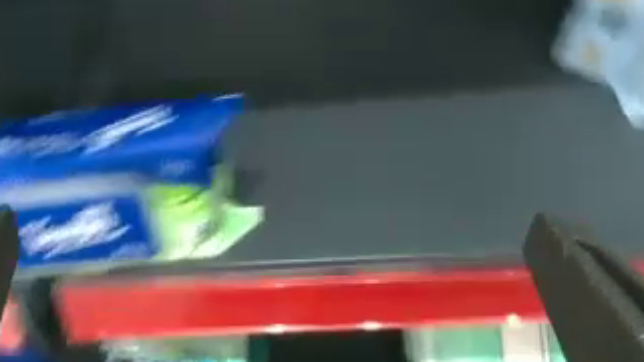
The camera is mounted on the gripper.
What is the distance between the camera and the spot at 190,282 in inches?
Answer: 15.4
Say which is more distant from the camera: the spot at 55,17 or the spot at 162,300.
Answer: spot at 55,17
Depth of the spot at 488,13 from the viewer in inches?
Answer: 21.0
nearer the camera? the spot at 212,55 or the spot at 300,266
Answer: spot at 300,266
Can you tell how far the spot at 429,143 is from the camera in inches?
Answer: 17.9
